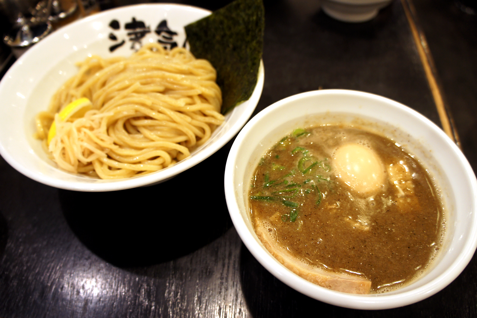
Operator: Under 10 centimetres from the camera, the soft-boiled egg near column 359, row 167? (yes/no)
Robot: No
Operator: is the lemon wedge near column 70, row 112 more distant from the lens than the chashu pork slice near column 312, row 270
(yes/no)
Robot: Yes
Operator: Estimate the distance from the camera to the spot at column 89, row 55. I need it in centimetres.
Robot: Approximately 40.9 centimetres
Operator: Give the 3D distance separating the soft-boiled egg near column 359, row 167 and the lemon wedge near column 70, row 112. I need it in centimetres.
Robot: Approximately 27.9 centimetres
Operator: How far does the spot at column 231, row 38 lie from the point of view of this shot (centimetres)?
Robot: Approximately 37.2 centimetres
